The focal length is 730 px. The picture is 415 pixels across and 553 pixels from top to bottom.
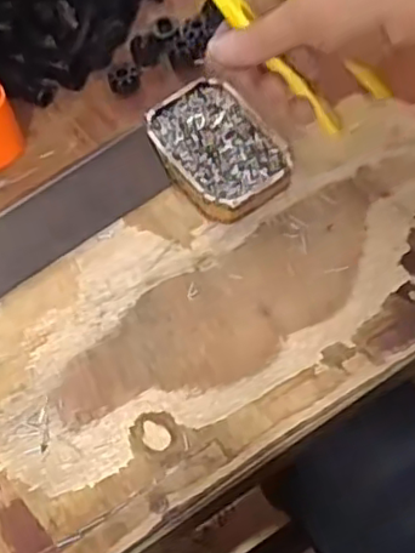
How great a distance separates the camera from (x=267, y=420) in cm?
37.5

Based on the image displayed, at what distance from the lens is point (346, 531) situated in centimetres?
44.4

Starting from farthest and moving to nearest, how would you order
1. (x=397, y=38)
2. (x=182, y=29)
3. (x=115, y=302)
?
1. (x=182, y=29)
2. (x=115, y=302)
3. (x=397, y=38)

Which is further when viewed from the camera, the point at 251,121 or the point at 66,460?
the point at 251,121

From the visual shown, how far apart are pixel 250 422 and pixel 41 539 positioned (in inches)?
4.78

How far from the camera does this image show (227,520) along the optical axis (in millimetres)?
1048

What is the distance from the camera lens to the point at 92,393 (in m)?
0.393

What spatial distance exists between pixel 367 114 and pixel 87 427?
0.252m

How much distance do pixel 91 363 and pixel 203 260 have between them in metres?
0.088

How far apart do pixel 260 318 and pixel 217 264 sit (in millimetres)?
42

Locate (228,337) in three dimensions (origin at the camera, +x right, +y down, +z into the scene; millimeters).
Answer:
(12, 34, 405)

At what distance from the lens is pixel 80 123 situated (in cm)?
48.4

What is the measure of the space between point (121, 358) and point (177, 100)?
0.541 feet

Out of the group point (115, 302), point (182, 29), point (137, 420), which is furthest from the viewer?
point (182, 29)

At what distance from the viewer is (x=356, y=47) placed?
1.162 ft

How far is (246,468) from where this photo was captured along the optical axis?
36.8 cm

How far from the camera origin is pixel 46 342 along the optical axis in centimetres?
40.9

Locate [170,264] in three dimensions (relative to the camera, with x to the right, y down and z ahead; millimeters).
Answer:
(-22, -6, 429)

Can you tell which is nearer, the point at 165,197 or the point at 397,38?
the point at 397,38

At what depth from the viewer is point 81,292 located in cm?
42.4

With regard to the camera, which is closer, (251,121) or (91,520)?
(91,520)

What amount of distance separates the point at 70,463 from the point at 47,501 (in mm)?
22

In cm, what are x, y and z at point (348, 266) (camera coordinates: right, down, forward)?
(8.0, -0.5, 42.1)
